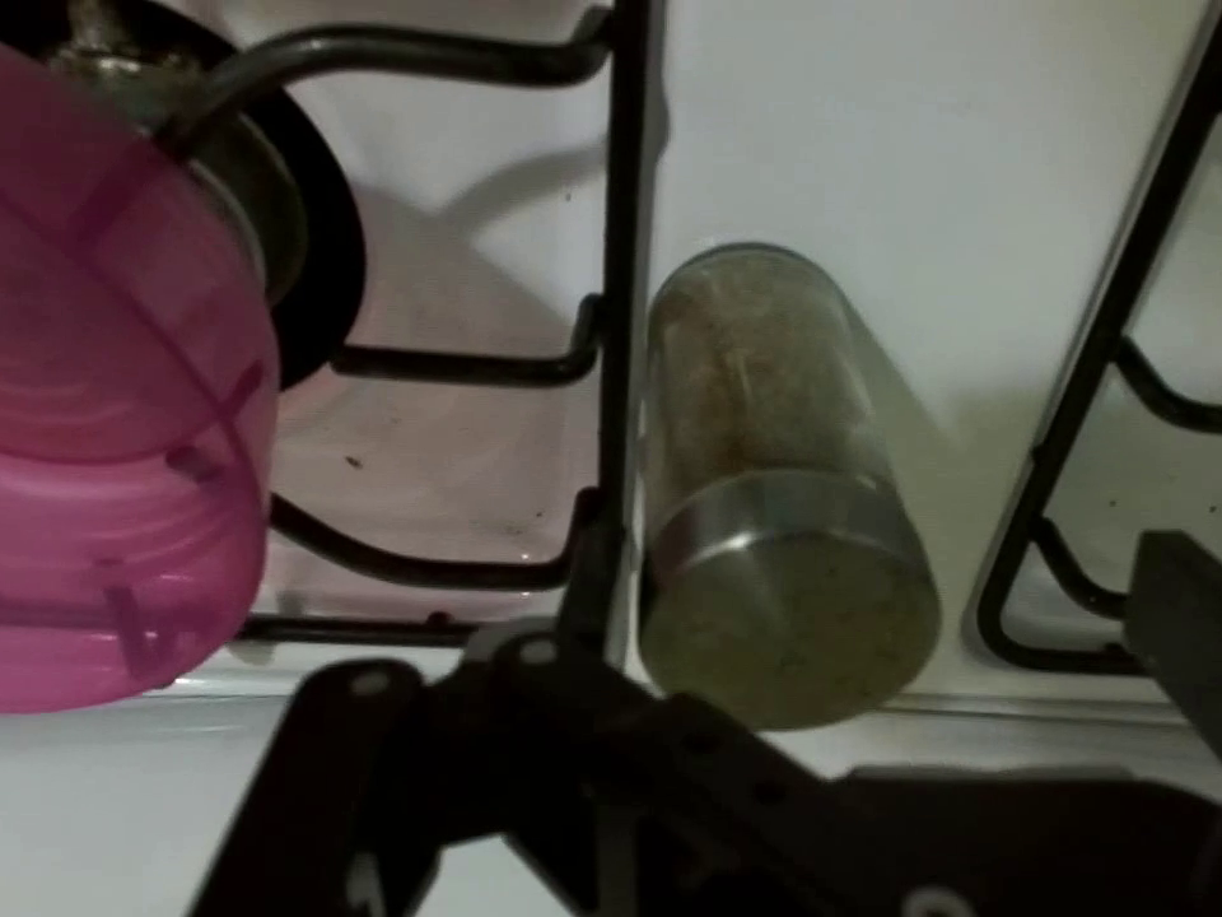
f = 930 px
The translucent pink bowl @ [78, 358]: which way does the grey metal cap @ [791, 609] have to move to get there, right or left?
left
Is the grey metal cap @ [791, 609] less broad than 1 inch? (yes/no)
no
On the screen, to get to the grey metal cap @ [791, 609], which vertical direction does the translucent pink bowl @ [78, 358] need to take?
down
